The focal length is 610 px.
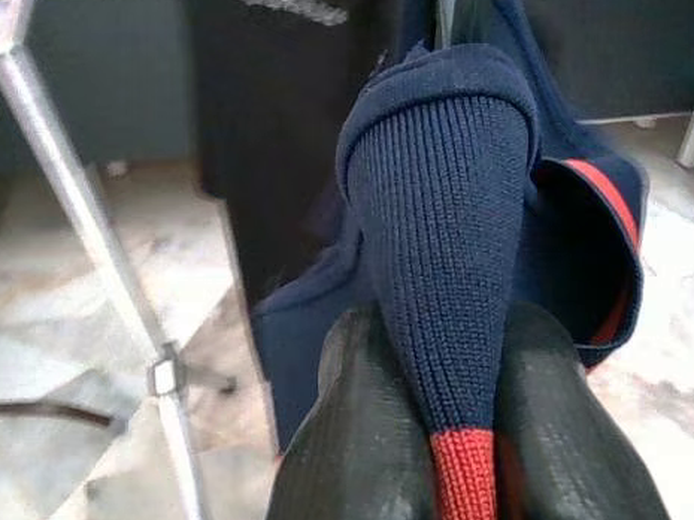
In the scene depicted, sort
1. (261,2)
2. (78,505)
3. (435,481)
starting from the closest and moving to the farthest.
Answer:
1. (435,481)
2. (261,2)
3. (78,505)

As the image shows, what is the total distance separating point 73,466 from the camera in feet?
3.126

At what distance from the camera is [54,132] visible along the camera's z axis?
20.46 inches

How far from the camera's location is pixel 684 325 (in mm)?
1072

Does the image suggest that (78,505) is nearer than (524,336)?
No

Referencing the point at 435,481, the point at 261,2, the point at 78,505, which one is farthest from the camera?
the point at 78,505

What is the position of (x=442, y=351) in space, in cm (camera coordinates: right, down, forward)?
(1.0, 1.0, 6.5)

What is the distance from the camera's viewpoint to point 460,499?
0.059 m

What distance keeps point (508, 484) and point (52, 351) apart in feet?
4.016

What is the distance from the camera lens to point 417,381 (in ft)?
0.213

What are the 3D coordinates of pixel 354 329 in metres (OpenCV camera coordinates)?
(0.001, 0.009, 0.076)

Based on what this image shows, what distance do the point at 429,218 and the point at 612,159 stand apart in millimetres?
70

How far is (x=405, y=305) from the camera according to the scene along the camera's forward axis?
0.069 metres

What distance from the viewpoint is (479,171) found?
73 mm

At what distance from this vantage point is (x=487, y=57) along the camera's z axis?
0.080 meters

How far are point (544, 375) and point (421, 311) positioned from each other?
0.015m

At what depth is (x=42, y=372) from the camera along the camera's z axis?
3.624 feet

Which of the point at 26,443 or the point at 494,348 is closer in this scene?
the point at 494,348

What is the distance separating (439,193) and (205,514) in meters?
0.727

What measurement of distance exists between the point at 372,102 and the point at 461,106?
13mm

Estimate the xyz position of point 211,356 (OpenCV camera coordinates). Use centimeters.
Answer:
(-24.2, 17.4, 110.1)
